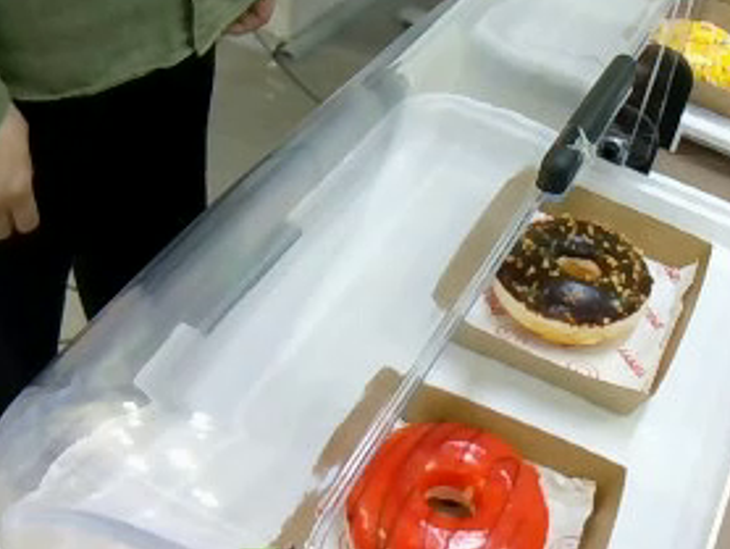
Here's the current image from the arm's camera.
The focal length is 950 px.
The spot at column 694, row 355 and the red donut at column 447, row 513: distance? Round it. 20 centimeters
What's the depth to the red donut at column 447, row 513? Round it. 42 centimeters
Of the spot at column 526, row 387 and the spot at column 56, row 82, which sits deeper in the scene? the spot at column 56, row 82
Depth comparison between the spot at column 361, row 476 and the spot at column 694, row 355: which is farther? the spot at column 694, row 355
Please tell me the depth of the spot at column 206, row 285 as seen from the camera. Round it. 46 centimeters
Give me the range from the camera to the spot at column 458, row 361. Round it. 51 centimeters
